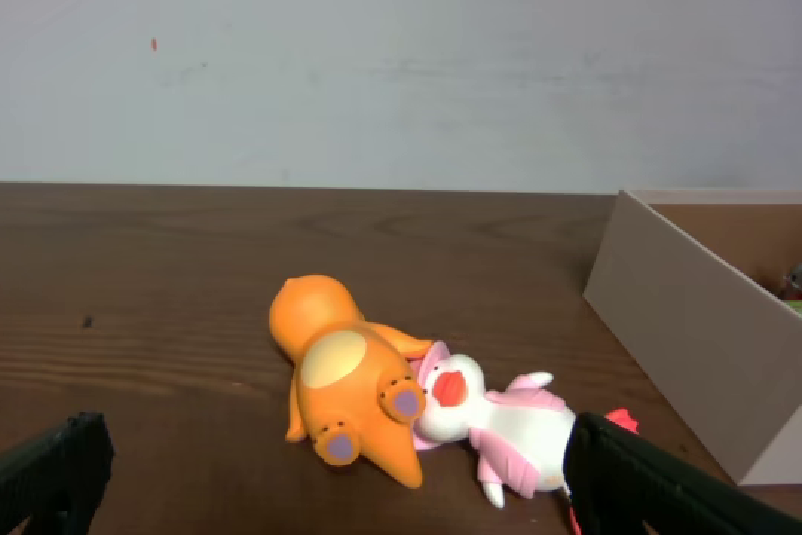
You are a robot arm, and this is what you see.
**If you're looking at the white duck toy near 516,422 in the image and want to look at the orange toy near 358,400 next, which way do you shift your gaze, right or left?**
Left

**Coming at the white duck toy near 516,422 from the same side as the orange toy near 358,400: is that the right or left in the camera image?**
Left

